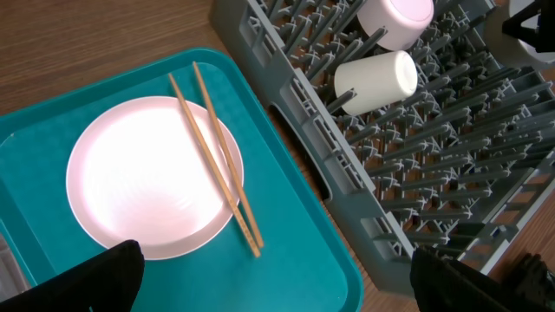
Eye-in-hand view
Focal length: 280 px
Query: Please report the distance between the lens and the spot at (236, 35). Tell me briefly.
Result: Maybe 0.370 m.
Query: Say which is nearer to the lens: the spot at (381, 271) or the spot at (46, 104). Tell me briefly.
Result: The closer one is the spot at (46, 104).
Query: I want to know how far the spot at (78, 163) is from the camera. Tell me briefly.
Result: The spot at (78, 163) sits about 0.298 m away.
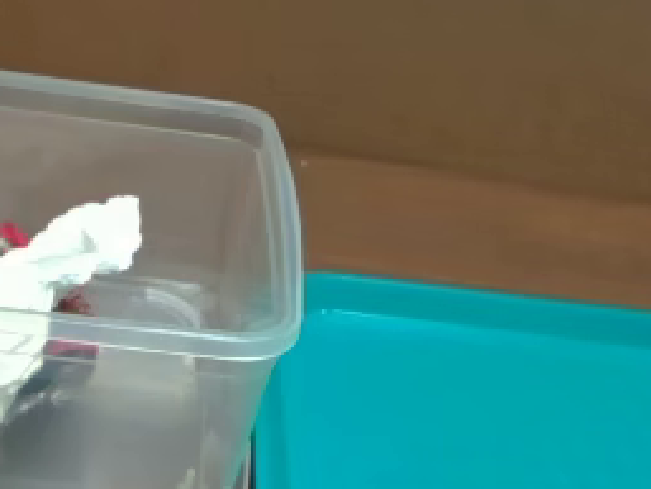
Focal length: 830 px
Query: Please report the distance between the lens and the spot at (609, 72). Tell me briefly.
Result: Maybe 0.613 m.
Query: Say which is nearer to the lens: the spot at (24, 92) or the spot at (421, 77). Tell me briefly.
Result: The closer one is the spot at (24, 92).
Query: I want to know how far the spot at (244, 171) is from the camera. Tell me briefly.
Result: The spot at (244, 171) sits about 0.377 m away.
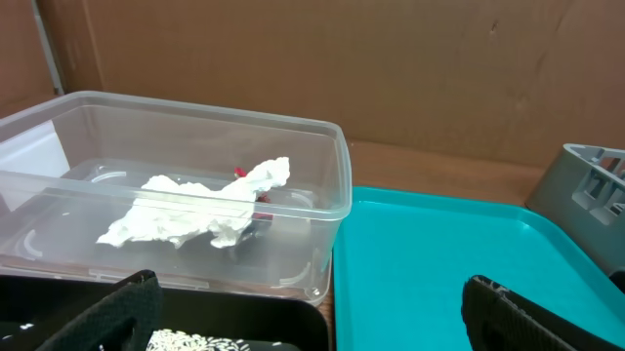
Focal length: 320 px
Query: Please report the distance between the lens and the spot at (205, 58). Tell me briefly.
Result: Maybe 0.587 m.
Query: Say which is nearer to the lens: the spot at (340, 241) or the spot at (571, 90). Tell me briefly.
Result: The closer one is the spot at (340, 241).
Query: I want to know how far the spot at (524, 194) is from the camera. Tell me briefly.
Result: The spot at (524, 194) sits about 0.523 m away.
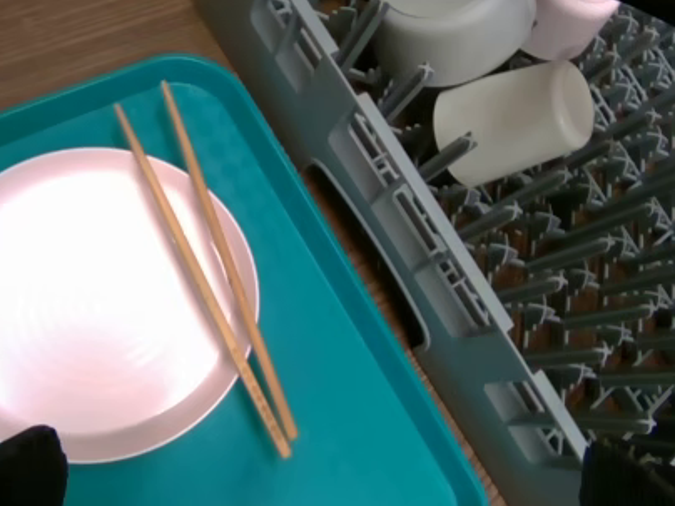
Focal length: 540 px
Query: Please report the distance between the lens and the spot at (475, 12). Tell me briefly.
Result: Maybe 0.343 m.
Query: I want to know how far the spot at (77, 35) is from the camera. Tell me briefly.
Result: The spot at (77, 35) sits about 0.373 m away.
